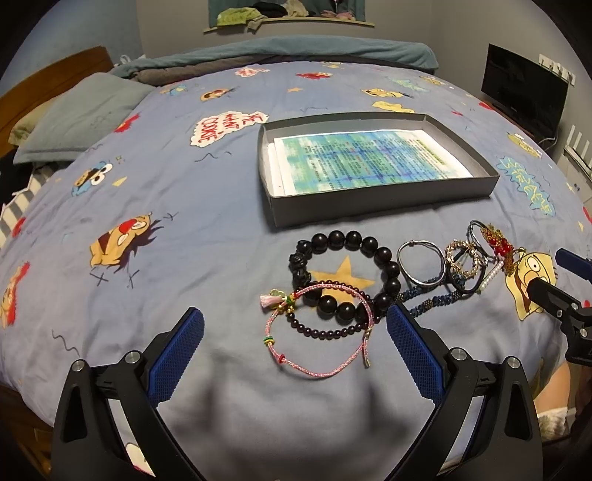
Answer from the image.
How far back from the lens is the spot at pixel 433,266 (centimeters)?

17.7 centimeters

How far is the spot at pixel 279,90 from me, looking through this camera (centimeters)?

52.0 centimeters

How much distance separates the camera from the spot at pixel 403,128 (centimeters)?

33.2 centimeters

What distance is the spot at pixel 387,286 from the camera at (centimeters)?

16.6 centimeters

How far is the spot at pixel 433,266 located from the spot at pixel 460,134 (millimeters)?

372 millimeters

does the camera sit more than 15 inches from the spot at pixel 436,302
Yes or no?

no

